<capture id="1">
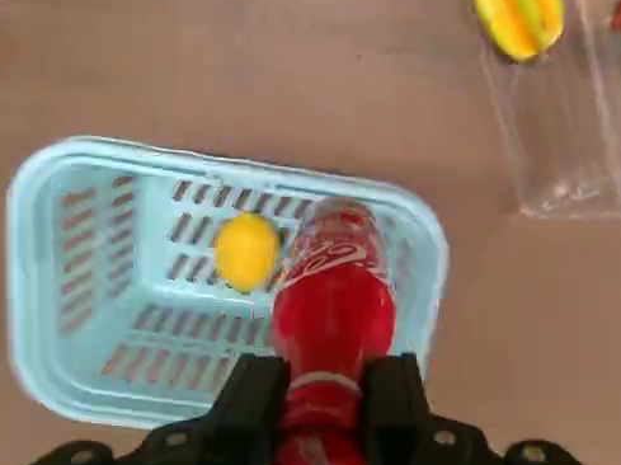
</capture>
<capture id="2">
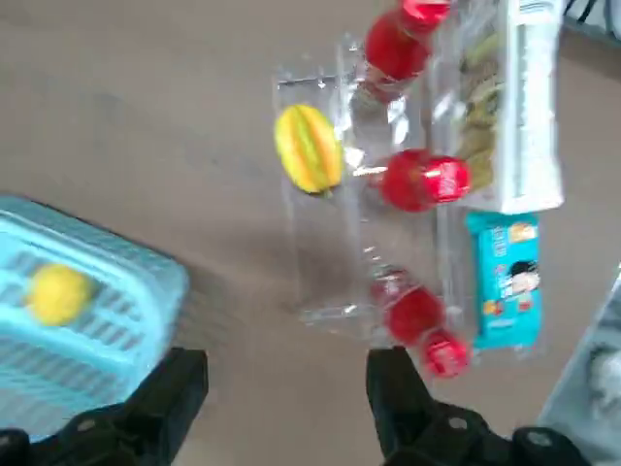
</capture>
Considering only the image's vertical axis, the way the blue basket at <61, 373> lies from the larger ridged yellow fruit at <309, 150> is down.
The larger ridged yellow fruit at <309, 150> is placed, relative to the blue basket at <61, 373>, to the right in this shot.
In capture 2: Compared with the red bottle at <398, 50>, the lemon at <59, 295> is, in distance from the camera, farther.
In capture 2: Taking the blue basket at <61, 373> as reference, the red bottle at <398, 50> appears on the right side in the photo.
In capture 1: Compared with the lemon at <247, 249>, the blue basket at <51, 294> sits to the left in the photo.
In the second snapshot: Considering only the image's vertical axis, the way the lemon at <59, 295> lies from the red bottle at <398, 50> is down.
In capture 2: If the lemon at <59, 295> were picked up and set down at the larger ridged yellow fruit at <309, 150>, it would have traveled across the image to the right.
